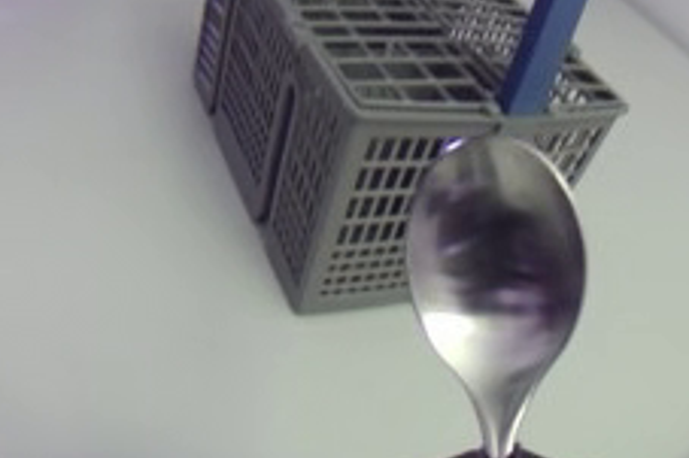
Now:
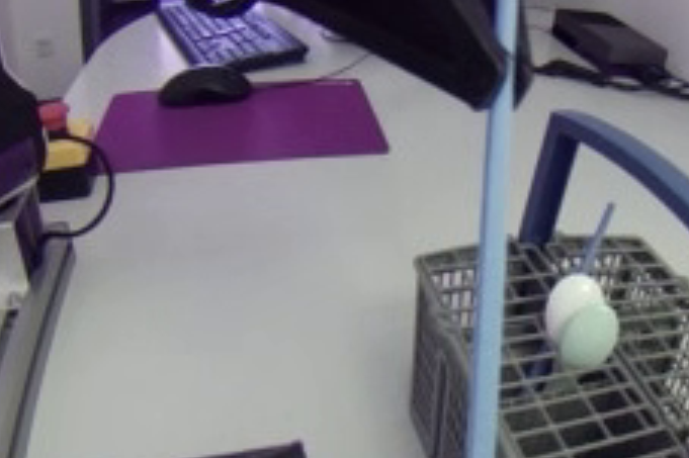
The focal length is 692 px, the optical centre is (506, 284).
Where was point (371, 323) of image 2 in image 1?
[149, 17]
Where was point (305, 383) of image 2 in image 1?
[81, 62]
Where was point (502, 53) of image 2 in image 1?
moved
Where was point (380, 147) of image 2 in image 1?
out of view
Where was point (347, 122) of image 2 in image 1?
out of view
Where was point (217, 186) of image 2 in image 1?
out of view
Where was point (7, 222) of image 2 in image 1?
out of view
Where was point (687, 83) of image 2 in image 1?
out of view
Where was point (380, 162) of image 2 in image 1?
out of view
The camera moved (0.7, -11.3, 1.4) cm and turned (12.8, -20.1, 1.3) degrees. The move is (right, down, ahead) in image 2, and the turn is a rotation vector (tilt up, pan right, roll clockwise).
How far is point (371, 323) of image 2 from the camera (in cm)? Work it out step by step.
Same point in image 1: (149, 17)
Lens distortion: too large to triangulate
Estimated depth: about 51.4 cm
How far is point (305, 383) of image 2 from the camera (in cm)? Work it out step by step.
Same point in image 1: (81, 62)
Lens distortion: too large to triangulate
Estimated depth: about 45.0 cm
